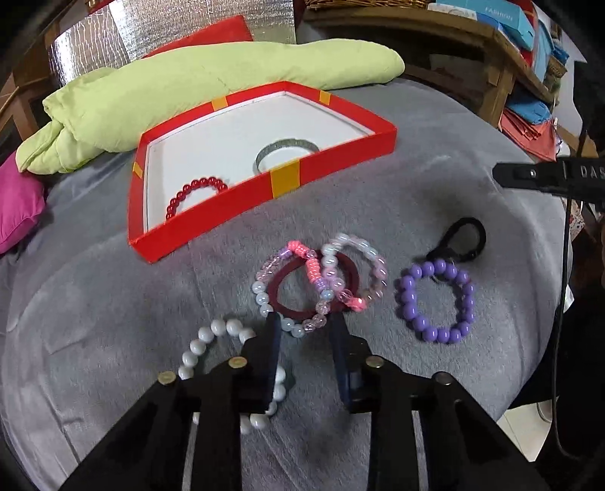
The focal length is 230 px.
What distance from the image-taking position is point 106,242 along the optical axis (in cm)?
18.2

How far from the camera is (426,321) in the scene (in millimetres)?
117

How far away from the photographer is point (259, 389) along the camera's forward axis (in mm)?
69

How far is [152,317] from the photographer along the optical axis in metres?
0.13

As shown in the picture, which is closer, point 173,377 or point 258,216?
point 173,377

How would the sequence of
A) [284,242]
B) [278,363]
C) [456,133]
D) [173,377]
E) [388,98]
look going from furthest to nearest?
[388,98]
[456,133]
[284,242]
[278,363]
[173,377]

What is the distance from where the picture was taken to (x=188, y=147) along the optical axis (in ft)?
0.83

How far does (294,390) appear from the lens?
0.359 feet

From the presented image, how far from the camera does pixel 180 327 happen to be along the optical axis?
5.11 inches

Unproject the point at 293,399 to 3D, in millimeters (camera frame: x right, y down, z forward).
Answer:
(-5, 74, 107)

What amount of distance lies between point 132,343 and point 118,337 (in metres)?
0.02

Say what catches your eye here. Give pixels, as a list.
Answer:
- grey bangle (283, 151)
- magenta cushion (18, 204)
- red bead bracelet (196, 193)
- purple bead bracelet (435, 302)
- pink bead bracelet (314, 272)
- white bead bracelet (208, 337)

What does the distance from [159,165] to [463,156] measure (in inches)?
15.20

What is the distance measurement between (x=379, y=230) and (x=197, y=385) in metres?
0.15

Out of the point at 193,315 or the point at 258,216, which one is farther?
the point at 258,216

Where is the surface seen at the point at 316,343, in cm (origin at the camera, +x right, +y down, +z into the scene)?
(0.8, 4.7, 12.3)

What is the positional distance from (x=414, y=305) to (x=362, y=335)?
35 millimetres

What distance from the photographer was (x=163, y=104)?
0.26 m
